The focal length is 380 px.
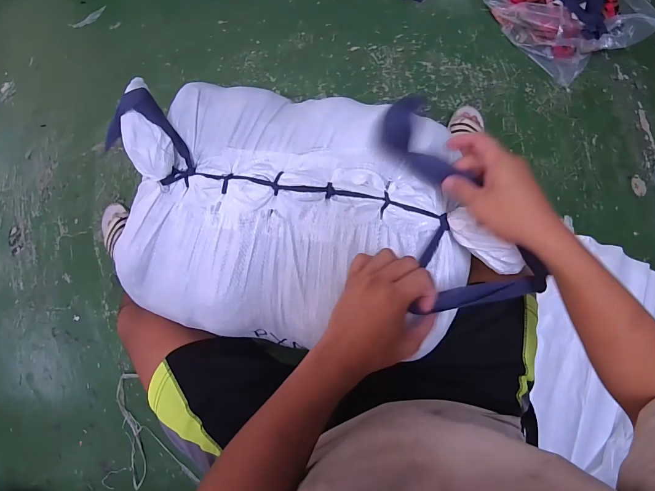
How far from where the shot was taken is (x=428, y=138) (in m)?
0.431

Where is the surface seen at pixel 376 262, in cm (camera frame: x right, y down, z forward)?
(4.7, 1.6, 36.0)

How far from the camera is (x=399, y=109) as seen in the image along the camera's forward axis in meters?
0.390

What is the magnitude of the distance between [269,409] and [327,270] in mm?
157

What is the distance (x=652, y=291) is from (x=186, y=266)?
51.73 inches

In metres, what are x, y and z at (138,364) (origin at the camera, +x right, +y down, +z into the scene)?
(-0.286, 0.161, 0.483)

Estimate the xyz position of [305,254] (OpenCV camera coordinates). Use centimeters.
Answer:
(-2.4, 1.0, 40.6)

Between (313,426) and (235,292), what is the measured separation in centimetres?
16.6

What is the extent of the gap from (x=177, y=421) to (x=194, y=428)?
0.103 feet

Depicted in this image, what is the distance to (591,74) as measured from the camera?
1100 mm

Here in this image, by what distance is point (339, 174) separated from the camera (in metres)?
0.417

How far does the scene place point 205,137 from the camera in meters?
0.444

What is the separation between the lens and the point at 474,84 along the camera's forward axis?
1.065 m

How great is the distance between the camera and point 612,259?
87.2 cm

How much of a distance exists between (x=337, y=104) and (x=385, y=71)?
70.8 cm

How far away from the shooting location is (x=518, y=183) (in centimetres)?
30.7

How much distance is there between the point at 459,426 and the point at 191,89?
20.21 inches

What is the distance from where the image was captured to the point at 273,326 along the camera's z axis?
1.435ft
